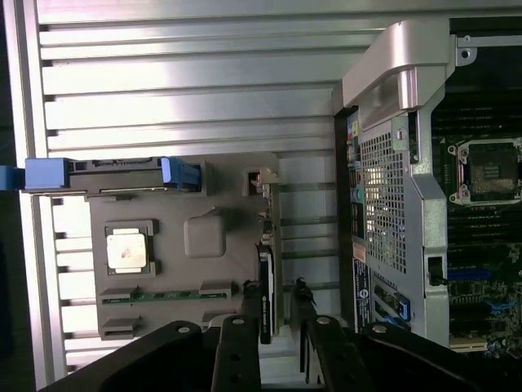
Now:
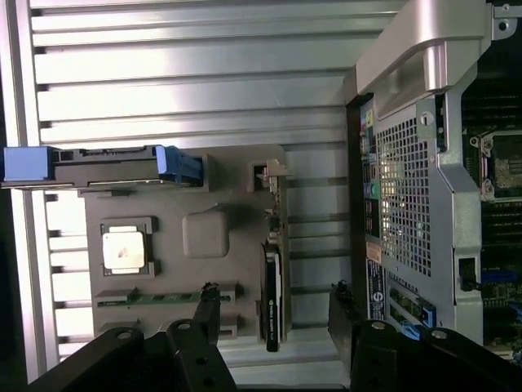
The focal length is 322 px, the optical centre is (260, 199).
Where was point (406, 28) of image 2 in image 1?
[383, 54]
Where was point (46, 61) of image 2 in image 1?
[53, 73]
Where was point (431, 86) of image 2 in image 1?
[404, 106]
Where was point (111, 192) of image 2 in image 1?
[115, 197]
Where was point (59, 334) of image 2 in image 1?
[64, 330]
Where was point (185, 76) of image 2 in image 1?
[185, 87]
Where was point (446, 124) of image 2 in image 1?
[418, 138]
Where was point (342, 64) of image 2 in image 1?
[330, 77]
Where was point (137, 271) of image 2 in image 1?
[139, 270]
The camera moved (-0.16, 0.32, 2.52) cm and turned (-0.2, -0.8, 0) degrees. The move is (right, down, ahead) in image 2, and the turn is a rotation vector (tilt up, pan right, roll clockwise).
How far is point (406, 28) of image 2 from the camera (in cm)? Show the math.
In image 1: (383, 54)
Lens distortion: small
Corrected for the turn = (383, 54) rotated by (0.2, 0.8, 0) degrees = (388, 52)
Parallax in y = 52 − 28 = 24 px
Pixels from centre = 52 − 199 = -147 px
Depth = (focal length × move down − pixels from centre × move ahead) ÷ parallax = (322 × 0.32 − (-147) × 2.52) ÷ 24 = (103.04 − (-370.44)) ÷ 24 = 473.48 ÷ 24 = 19.7 cm
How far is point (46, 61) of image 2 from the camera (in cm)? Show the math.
In image 1: (53, 73)
Lens distortion: small
Corrected for the turn = (53, 73) rotated by (0.2, 0.8, 0) degrees = (59, 73)
Parallax in x = 59 − 46 = 13 px
Pixels from centre = 59 − 260 = -201 px
Depth = (focal length × move right − pixels from centre × move ahead) ÷ parallax = (322 × (-0.16) − (-201) × 2.52) ÷ 13 = (-51.52 − (-506.52)) ÷ 13 = 455 ÷ 13 = 35.0 cm
